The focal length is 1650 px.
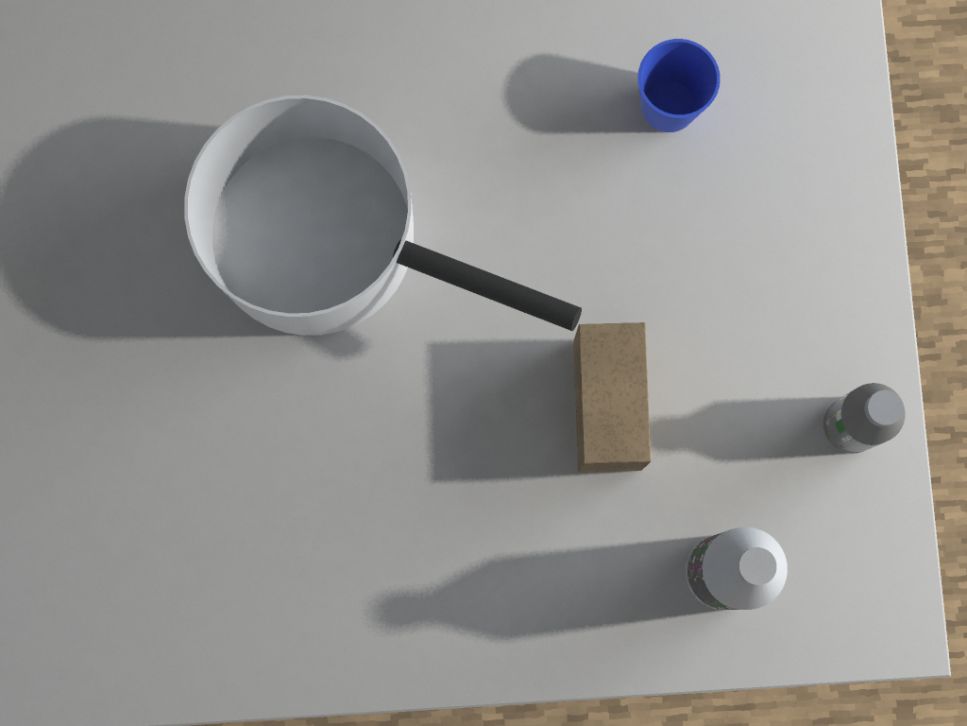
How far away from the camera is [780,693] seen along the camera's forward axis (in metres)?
2.322

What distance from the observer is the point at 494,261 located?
1.555 m

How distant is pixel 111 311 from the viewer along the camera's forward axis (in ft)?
5.081

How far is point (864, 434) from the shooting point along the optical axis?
56.29 inches

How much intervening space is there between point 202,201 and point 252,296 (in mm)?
103

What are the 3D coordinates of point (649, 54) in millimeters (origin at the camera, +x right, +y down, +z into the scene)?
(151, -281, 1498)

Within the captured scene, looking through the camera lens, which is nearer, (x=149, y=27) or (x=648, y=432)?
(x=648, y=432)

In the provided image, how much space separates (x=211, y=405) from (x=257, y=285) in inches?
4.71

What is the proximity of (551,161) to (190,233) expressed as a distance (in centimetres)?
35.5

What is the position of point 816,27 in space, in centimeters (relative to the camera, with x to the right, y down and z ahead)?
(32.1, -32.3, 158.8)

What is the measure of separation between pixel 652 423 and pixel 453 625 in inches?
10.30

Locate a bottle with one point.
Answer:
[864, 418]

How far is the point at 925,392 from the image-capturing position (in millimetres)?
2385

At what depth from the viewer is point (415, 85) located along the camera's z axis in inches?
62.24

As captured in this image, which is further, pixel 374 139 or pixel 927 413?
pixel 927 413

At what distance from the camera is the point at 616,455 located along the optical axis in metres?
1.435

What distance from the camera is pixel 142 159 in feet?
5.153

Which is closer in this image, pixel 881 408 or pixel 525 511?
pixel 881 408
